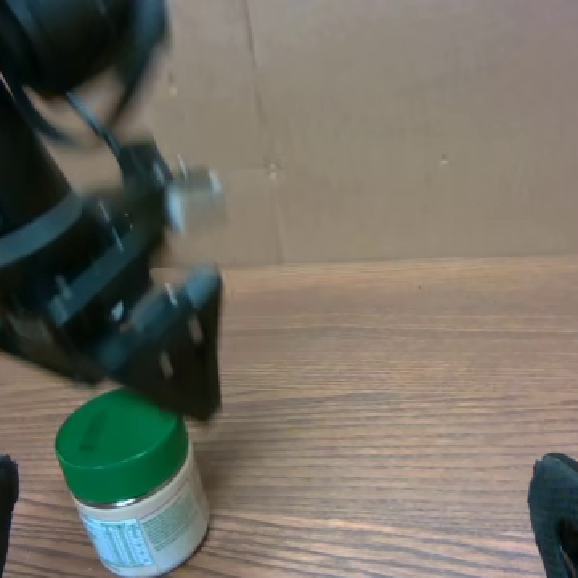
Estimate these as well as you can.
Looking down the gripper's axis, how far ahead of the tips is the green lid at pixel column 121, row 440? 5.3 in.
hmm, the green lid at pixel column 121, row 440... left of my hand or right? Left.
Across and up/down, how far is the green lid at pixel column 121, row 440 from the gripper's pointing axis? Left 3.3 in, down 4.3 in.
